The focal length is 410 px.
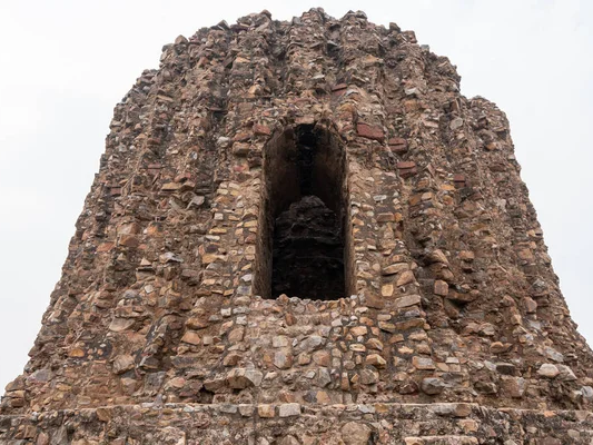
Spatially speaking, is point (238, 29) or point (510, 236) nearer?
point (510, 236)

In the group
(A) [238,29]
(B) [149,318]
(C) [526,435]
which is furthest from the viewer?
(A) [238,29]

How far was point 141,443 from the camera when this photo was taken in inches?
170

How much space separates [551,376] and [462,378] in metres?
1.52

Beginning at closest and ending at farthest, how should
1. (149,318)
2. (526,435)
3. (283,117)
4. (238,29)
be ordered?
(526,435)
(149,318)
(283,117)
(238,29)

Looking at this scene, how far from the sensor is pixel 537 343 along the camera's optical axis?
5.87m

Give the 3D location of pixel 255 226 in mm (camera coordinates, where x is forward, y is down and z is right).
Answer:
(6270, 58, -622)

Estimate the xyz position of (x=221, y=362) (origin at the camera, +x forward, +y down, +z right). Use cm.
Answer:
(512, 173, -92)

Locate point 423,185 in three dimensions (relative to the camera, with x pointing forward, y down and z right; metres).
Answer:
(6.94, -0.63, 2.16)

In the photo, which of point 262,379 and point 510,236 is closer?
point 262,379

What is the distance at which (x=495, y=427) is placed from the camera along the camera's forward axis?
4.40 metres

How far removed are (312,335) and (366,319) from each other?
0.73 meters

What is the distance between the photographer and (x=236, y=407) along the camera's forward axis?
173 inches

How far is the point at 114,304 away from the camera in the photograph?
6360 millimetres

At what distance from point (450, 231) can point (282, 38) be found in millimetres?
5577

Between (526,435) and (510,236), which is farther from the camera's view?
(510,236)

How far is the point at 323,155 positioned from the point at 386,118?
1411 millimetres

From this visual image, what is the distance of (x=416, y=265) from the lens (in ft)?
20.8

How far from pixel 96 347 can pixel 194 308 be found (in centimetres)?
144

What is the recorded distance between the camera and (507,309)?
6107 millimetres

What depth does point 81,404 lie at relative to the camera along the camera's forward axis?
5.26 meters

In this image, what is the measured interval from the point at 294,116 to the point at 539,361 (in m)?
5.43

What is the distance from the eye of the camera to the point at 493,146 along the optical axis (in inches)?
361
